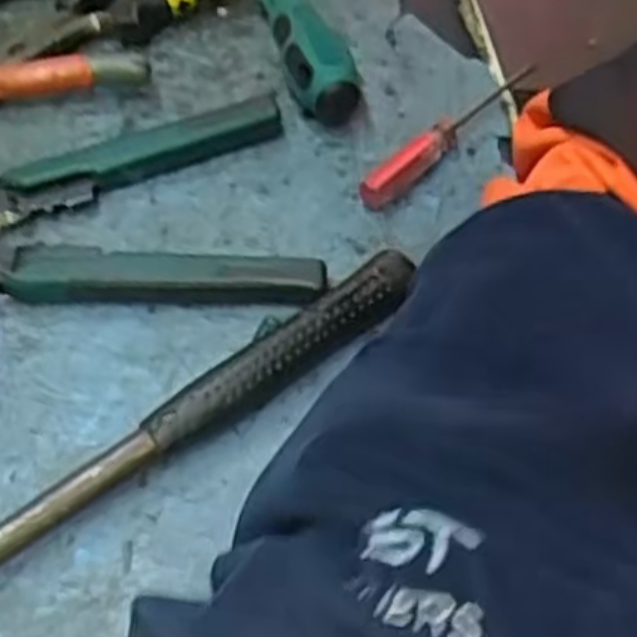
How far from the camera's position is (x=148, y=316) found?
0.414m

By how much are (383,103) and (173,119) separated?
100mm

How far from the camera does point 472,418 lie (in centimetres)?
25.3

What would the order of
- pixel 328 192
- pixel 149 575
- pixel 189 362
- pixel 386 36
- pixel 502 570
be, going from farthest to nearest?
pixel 386 36
pixel 328 192
pixel 189 362
pixel 149 575
pixel 502 570

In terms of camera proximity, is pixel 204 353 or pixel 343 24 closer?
pixel 204 353

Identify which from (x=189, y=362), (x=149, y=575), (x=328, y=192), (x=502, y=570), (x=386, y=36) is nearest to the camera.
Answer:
(x=502, y=570)

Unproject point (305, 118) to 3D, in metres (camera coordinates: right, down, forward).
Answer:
(-0.006, -0.093, 0.477)

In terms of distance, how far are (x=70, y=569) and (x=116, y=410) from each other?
6.5cm

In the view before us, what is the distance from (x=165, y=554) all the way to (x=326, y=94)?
0.219 metres

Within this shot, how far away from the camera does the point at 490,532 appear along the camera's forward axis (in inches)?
8.78

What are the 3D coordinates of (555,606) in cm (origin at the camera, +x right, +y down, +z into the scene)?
(5.2, 6.3, 21.6)

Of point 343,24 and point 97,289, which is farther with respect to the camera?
point 343,24

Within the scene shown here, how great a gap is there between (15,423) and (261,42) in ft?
0.776

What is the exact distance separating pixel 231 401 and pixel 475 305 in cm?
11.5

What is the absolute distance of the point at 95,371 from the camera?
0.399m

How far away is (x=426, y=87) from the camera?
1.655 ft

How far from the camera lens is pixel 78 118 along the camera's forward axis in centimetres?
48.5

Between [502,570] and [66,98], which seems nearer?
[502,570]

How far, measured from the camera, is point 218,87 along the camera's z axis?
49.5 cm

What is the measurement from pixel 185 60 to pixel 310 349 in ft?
0.633

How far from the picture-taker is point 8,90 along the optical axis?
47.5 centimetres

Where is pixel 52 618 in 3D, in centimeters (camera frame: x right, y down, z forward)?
(-9.1, 10.3, 34.3)

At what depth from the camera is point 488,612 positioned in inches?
8.24
